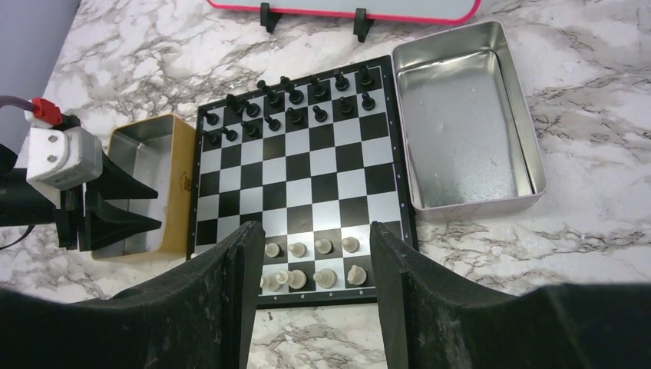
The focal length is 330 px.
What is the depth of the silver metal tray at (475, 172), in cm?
32.2
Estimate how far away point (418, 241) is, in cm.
34.4
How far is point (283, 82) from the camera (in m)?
0.393
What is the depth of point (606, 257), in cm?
28.8
